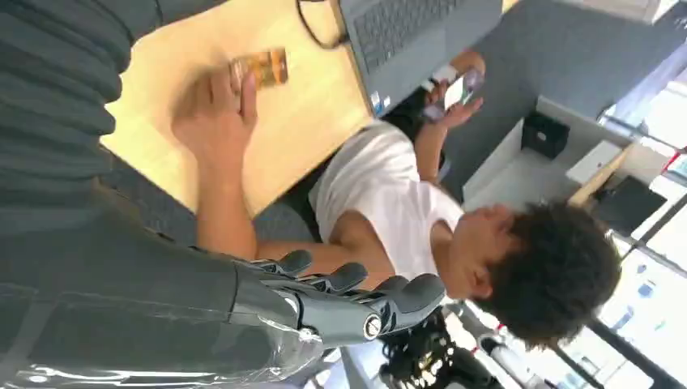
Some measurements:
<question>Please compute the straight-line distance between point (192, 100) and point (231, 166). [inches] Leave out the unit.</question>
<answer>4</answer>
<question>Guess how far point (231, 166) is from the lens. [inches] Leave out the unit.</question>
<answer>18</answer>
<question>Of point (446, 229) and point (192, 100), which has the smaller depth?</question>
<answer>point (192, 100)</answer>
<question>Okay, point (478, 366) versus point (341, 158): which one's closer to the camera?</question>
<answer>point (341, 158)</answer>
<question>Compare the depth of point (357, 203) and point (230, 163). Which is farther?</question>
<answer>point (357, 203)</answer>
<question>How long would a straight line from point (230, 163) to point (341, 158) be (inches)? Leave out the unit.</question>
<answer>15</answer>
